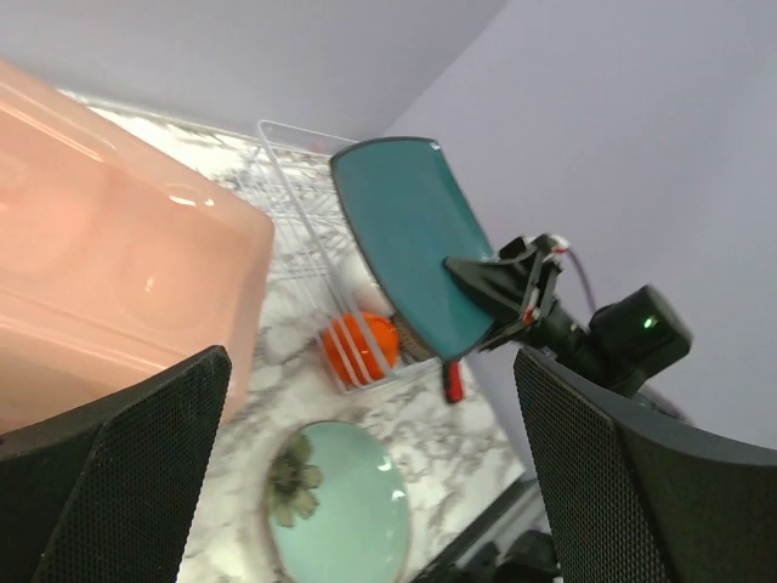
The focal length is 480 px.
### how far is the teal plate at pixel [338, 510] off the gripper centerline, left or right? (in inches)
Should be 2.1 inches to the left.

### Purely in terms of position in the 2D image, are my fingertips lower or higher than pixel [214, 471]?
The fingertips are higher in the 2D image.

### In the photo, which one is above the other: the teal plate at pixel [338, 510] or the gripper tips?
The gripper tips appear above the teal plate at pixel [338, 510] in the photo.

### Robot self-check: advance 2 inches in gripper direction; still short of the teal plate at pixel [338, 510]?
Yes.

